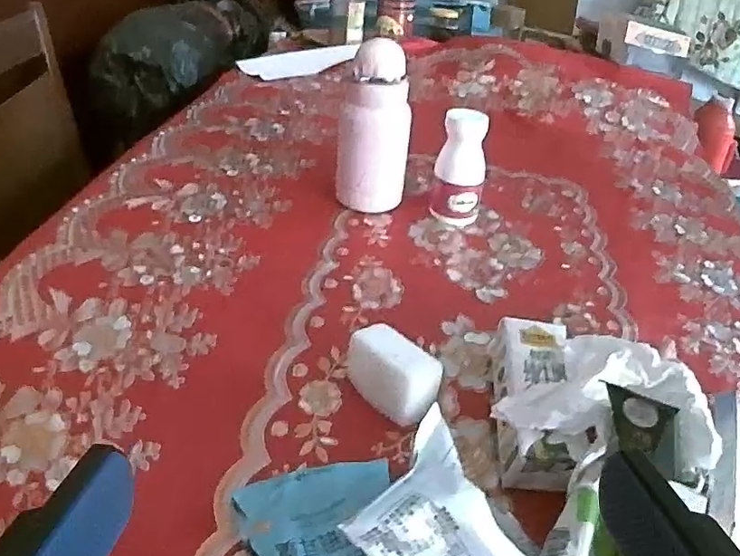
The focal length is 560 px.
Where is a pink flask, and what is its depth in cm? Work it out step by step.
Position in the image: (371, 130)
Opposite edges: (339, 123), (410, 129)
Apparent size = √((410 - 339)² + (129 - 123)²) = 71 px
Actual size ≈ 6.6 cm
Depth = focal length · actual size / apparent size = 560 · 6.6 / 71 = 52.1 cm
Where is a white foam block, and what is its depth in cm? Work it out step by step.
Position in the image: (393, 370)
Opposite edges: (349, 343), (432, 404)
Apparent size = √((432 - 349)² + (404 - 343)²) = 103 px
Actual size ≈ 6.4 cm
Depth = focal length · actual size / apparent size = 560 · 6.4 / 103 = 34.8 cm
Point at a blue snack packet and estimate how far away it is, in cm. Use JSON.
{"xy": [315, 547], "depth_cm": 25.3}
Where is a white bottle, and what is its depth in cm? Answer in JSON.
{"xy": [459, 167], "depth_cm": 50.3}
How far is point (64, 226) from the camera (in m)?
0.496
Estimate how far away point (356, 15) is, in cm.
93.5
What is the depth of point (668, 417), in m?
0.239
